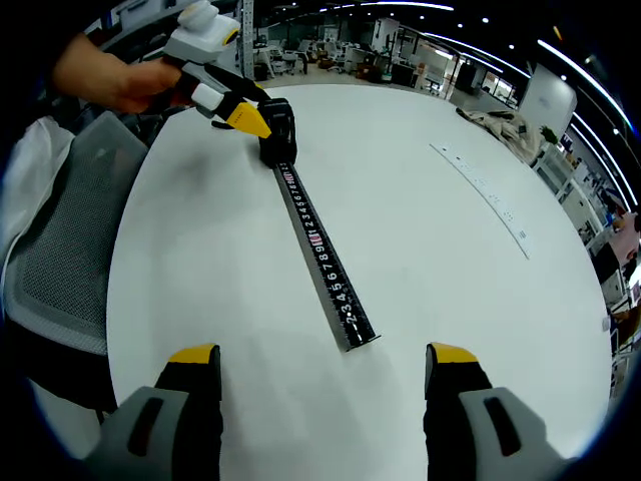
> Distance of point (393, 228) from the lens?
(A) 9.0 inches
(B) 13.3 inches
A
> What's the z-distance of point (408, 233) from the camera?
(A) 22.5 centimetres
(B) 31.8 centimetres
A
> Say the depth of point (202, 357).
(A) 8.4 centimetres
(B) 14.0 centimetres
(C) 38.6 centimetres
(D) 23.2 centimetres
A
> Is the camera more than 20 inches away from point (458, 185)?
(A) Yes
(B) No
B
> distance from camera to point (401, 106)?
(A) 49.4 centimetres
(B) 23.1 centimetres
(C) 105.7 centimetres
A
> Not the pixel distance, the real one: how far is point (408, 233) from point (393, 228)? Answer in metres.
0.018 metres
